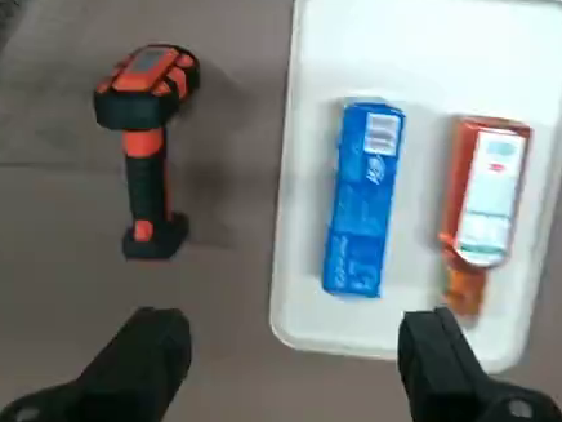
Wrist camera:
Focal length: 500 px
Measure the width of the blue rectangular Oreo pack at x=362, y=199 from the image. Report lengths in millimeters. No need to be exact. 51 millimetres
Figure out the length of the blue rectangular Oreo pack at x=362, y=199. Report lengths in millimeters. No need to be exact. 178 millimetres
I'd like to know the distance between the flat white rectangular tray at x=427, y=23 and the black-and-red pistol-shaped barcode scanner at x=150, y=146. Report lengths in millimeters. No need to be exact. 269 millimetres
